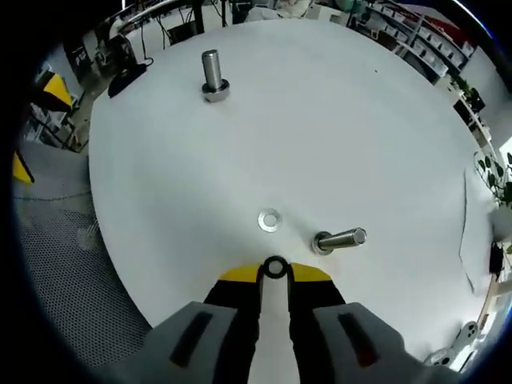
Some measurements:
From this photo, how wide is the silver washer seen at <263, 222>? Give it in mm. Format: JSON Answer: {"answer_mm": 19}
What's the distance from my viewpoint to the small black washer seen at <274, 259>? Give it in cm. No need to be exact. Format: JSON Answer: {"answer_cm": 12}
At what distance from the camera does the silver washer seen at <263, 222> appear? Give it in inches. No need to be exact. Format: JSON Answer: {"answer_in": 5}
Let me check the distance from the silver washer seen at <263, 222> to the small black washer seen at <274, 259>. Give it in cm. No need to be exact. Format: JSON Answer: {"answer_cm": 3}
